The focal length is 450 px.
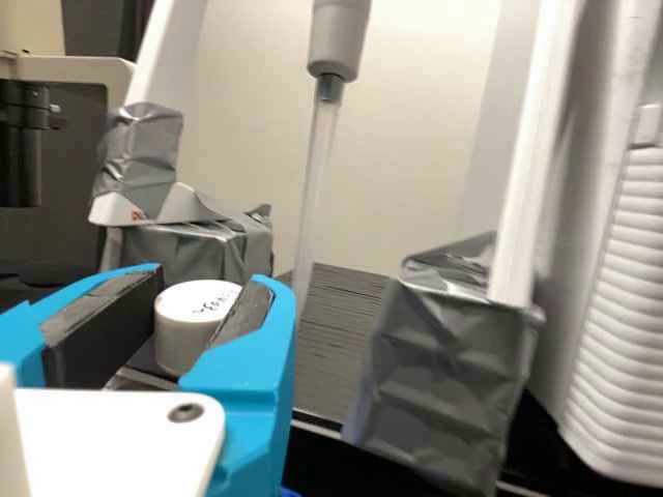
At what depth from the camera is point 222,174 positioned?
0.854 metres

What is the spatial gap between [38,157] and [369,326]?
1.218 ft

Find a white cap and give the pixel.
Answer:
(198, 311)

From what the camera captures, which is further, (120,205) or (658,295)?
(120,205)

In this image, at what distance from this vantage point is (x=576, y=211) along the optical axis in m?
0.276

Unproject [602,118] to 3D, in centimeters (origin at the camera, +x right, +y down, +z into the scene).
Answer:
(15.2, -7.3, 25.6)

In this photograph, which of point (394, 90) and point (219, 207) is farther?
point (394, 90)

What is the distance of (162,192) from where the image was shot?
1.169 ft

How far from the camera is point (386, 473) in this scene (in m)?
0.297

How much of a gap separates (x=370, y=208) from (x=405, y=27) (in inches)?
12.05

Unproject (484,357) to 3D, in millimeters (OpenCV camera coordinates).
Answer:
(84, 60, 250)

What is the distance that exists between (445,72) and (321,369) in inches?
22.19

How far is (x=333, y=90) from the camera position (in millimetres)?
279

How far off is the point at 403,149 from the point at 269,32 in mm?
310

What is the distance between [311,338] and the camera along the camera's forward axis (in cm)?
46.2

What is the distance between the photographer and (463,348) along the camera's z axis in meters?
0.253

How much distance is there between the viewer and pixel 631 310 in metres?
0.215

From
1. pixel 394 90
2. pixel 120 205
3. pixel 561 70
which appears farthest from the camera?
pixel 394 90
